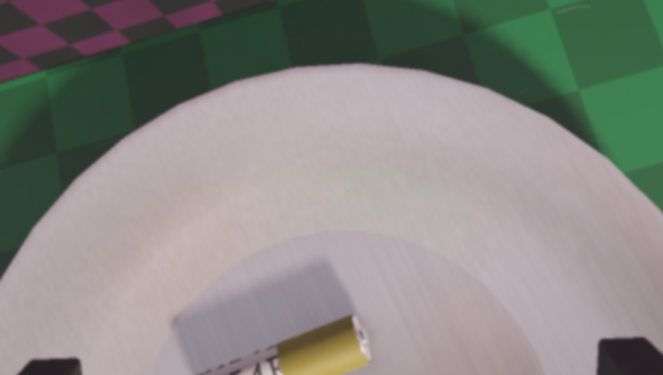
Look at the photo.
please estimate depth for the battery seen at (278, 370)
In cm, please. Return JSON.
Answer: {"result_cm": 20}
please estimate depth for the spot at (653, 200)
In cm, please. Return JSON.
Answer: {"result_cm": 21}
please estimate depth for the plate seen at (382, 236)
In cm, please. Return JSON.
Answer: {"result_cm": 22}
